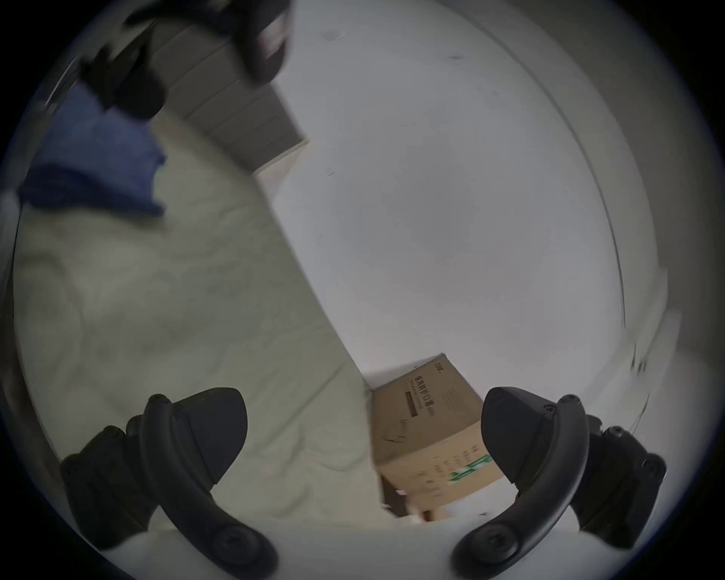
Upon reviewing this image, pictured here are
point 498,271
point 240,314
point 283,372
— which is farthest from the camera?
point 498,271

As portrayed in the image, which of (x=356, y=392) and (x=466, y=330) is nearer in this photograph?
(x=356, y=392)

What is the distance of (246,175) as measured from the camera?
90.6cm

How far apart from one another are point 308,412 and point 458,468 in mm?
676

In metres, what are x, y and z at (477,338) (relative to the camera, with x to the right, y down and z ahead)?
(0.709, 0.298, 1.184)

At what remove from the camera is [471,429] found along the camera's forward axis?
0.60 m

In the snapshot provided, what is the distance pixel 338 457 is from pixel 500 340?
119.3 cm

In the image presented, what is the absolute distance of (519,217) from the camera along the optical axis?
42.97 inches

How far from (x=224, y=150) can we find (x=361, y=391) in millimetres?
1377

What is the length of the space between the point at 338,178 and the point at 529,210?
1.26 m

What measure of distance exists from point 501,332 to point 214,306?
1456mm

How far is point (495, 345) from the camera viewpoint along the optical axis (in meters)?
1.18

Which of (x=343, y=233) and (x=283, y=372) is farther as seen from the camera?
(x=343, y=233)

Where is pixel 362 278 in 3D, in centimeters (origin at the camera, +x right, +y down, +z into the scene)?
(0.2, -6.2, 116.1)

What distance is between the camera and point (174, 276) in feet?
0.98

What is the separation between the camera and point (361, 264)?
115.3cm

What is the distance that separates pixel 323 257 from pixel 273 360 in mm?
745

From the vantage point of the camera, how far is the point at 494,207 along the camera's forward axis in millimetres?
1094

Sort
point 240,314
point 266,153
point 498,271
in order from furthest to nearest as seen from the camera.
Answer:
point 498,271, point 266,153, point 240,314

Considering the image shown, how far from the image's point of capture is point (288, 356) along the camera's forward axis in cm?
57.7

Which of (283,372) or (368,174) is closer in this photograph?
(283,372)

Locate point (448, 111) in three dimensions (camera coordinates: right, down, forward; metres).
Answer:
(0.571, -1.183, 1.022)

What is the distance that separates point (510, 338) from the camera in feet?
3.85
